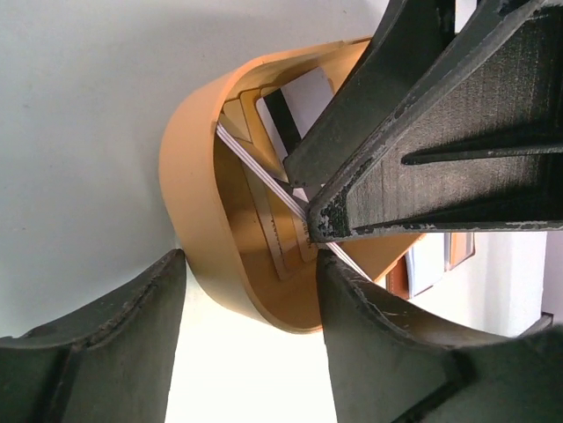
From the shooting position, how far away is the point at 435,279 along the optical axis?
1.046 feet

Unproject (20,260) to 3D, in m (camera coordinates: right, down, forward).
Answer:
(-0.083, 0.016, 0.114)

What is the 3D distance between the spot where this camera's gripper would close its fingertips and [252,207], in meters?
0.032

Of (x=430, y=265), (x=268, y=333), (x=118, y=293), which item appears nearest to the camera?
(x=118, y=293)

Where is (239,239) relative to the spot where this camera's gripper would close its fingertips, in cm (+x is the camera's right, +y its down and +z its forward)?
(-0.7, -0.6, 2.1)

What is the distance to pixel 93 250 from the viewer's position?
0.427 ft

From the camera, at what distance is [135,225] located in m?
0.141

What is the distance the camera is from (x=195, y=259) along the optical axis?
0.137 meters

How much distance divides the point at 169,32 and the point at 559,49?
0.418ft

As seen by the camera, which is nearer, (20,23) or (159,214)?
(20,23)

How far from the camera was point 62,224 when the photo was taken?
122 mm

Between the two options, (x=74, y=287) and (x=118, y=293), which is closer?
(x=118, y=293)

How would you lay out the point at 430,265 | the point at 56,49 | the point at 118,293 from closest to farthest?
the point at 118,293 < the point at 56,49 < the point at 430,265

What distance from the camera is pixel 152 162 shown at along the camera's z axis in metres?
0.144

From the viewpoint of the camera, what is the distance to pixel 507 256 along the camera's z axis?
1.602ft

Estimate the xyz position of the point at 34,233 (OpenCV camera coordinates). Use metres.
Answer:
(-0.080, 0.007, 0.116)

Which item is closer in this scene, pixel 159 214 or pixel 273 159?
pixel 159 214

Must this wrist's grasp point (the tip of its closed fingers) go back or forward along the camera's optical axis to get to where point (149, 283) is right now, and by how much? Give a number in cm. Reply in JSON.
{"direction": "back", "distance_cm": 4.7}

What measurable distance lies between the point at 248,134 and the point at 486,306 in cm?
39.1

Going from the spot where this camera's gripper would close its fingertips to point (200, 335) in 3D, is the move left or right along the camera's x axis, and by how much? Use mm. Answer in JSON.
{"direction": "left", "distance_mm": 24}

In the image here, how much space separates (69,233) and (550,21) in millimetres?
153

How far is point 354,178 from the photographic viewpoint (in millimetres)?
114

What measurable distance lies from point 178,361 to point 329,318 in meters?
0.076

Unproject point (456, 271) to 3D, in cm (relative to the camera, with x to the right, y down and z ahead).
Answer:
(16.8, 5.8, 37.5)

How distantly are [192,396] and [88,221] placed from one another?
9.1 cm

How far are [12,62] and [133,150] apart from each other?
0.149 ft

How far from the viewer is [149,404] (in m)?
0.093
